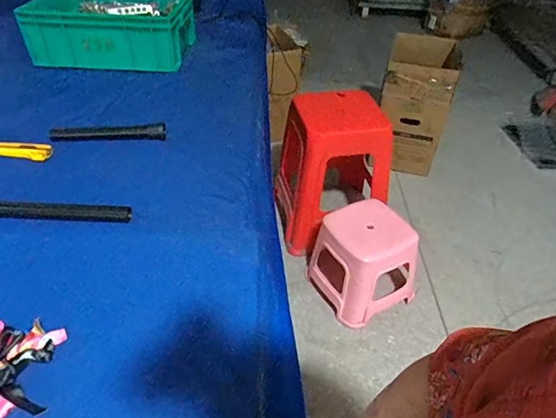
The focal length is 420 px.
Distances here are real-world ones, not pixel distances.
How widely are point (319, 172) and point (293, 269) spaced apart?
1.197 ft

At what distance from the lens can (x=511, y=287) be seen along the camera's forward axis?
1.52 m

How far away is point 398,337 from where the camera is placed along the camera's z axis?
137.9 centimetres

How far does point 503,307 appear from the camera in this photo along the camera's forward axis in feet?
4.77

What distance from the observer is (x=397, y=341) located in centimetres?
136.8

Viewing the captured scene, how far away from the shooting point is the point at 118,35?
3.568 ft

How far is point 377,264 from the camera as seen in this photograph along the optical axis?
1283mm

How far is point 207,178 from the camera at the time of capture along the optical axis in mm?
772

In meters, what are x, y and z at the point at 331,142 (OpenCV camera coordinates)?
(0.178, -0.220, 1.411)

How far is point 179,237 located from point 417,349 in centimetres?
101.5

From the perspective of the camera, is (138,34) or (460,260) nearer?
(138,34)

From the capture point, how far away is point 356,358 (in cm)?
128.5

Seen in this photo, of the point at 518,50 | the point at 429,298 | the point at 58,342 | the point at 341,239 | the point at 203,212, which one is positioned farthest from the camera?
the point at 518,50

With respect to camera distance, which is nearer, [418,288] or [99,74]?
[99,74]

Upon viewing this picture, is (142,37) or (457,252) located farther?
(457,252)

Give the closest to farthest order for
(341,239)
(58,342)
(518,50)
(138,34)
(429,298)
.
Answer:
(58,342), (138,34), (341,239), (429,298), (518,50)

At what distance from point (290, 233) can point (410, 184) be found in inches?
22.30

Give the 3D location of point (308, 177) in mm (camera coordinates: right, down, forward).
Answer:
(109, -112, 1525)

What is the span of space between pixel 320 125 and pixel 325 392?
809 millimetres

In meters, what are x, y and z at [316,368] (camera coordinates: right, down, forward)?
(0.114, 0.468, 1.253)

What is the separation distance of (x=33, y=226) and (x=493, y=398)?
2.206 ft

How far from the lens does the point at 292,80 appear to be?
69.21 inches

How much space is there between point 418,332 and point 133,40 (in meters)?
1.22
